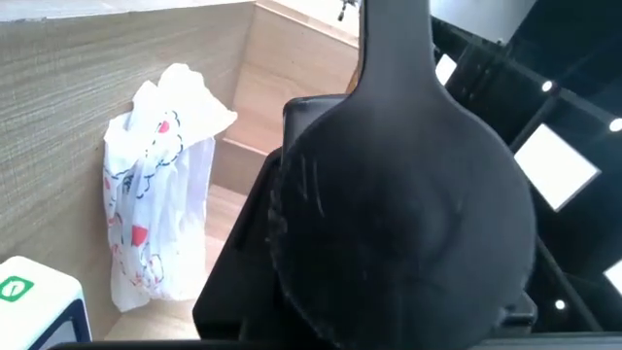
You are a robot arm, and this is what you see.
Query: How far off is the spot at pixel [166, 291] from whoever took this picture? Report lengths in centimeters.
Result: It's about 42.6 cm away.
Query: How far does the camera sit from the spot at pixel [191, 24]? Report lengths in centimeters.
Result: The depth is 39.3 cm.
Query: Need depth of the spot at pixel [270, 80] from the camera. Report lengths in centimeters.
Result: Depth: 73.1 cm.
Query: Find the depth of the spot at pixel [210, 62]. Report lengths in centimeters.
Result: The spot at pixel [210, 62] sits about 50.3 cm away.
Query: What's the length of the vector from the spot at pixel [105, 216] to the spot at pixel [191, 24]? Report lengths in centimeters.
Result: Around 25.0 cm.
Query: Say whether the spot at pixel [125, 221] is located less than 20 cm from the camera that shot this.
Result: no
